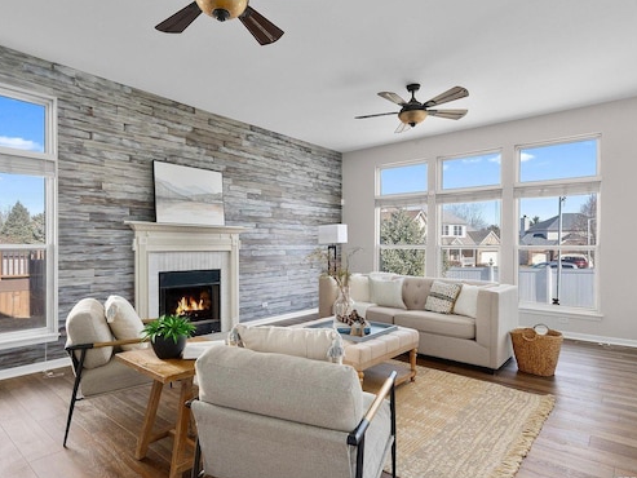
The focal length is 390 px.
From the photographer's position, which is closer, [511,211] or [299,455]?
[299,455]

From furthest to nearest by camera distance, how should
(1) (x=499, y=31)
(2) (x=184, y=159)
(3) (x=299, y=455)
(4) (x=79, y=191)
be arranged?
(2) (x=184, y=159) → (4) (x=79, y=191) → (1) (x=499, y=31) → (3) (x=299, y=455)

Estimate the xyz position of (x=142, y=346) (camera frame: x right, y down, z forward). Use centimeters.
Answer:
(-125, 76, 274)

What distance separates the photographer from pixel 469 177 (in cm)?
626

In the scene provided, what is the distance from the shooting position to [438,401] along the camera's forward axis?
3206 millimetres

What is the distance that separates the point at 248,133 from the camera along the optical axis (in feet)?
19.1

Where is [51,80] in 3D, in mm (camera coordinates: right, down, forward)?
(-2675, -1583, 3762)

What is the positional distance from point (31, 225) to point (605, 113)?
674 centimetres

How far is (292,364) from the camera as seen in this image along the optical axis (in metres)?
1.51

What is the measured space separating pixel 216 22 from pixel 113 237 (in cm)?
251

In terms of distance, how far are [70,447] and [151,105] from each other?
145 inches

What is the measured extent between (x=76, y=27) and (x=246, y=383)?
10.9 feet

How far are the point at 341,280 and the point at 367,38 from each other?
221cm

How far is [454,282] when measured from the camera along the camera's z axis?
4.62 metres

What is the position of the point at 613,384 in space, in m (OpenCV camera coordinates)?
(2.60, 1.29, 3.63)

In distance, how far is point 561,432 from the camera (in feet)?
8.94

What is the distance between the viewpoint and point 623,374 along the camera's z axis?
3910 mm

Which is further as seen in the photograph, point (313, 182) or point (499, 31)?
point (313, 182)

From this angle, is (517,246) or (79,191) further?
(517,246)

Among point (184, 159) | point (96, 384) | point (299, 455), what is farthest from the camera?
point (184, 159)

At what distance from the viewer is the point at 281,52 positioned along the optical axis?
3612mm

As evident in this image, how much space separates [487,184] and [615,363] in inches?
112

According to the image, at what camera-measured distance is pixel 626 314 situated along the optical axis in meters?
4.98
